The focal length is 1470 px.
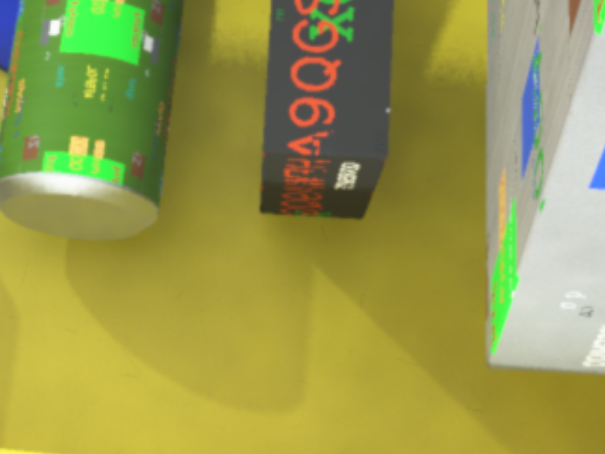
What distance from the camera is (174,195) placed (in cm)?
48.9

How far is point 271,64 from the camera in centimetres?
41.1

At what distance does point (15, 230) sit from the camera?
1.586ft

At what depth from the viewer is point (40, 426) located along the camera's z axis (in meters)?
0.464
